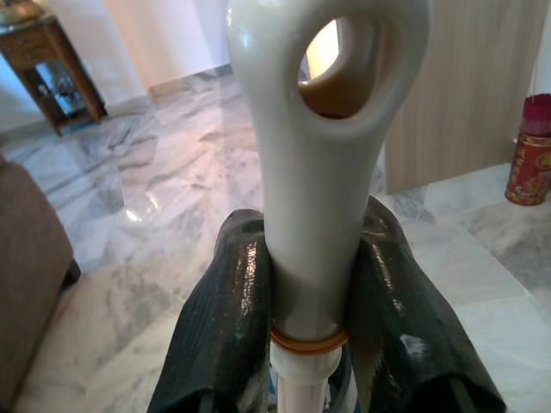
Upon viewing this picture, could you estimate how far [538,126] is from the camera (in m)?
0.966

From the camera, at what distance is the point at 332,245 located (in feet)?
0.224

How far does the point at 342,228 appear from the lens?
6.7 centimetres

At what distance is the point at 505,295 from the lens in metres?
0.913

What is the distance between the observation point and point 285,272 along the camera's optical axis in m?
0.073

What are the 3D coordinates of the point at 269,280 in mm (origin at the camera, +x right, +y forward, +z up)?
(-2, 71, -15)

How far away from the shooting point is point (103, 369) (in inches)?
39.78

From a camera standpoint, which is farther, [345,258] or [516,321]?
[516,321]

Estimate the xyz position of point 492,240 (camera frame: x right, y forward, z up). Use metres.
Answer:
(0.637, 1.046, -0.105)

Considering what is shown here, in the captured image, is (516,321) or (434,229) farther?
(434,229)

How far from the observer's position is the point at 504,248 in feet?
3.331

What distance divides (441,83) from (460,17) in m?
0.181

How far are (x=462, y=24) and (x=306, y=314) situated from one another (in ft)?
3.756

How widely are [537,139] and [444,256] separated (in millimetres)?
415

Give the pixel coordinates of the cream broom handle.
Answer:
(319, 173)

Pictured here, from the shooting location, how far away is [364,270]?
0.073 metres

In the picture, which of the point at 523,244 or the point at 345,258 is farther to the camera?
the point at 523,244

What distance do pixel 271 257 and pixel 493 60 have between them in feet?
4.081
